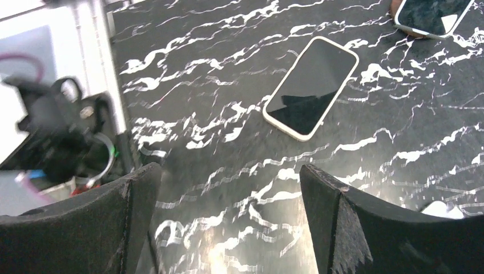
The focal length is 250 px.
the flat phone real width	8 centimeters
sensor-to-flat phone distance	35 centimeters
